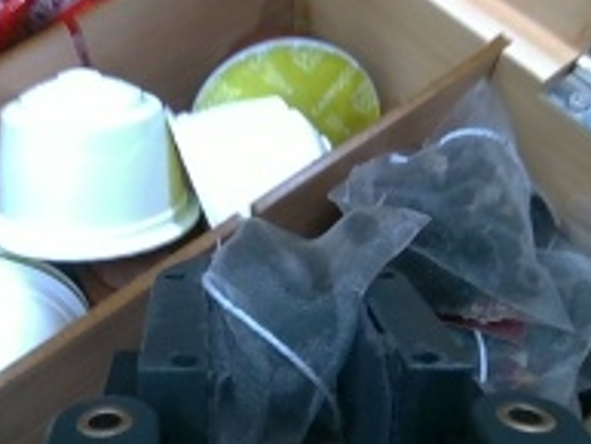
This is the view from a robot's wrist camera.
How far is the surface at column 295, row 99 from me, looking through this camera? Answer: Maybe 175 mm.
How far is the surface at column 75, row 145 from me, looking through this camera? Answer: Maybe 139 mm.
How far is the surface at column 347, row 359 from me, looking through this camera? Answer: Maybe 90 mm.
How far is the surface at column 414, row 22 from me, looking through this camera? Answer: Maybe 167 mm.
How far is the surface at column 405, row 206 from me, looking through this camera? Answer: Maybe 131 mm.
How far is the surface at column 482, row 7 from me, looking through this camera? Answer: Maybe 159 mm.
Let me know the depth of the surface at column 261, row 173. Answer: Roughly 148 mm.
